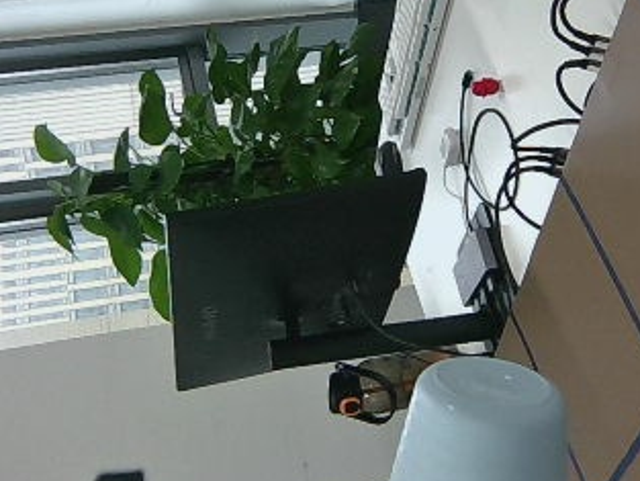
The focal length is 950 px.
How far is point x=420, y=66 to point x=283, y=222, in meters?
0.47 meters.

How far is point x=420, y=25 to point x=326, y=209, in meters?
0.43 meters.

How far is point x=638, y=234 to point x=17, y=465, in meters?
2.20 meters.

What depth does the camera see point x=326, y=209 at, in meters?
1.14 meters.

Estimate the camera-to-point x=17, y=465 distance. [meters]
2.62 meters.

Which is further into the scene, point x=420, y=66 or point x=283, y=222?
Point x=420, y=66.

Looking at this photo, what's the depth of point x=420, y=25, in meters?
1.42 meters.

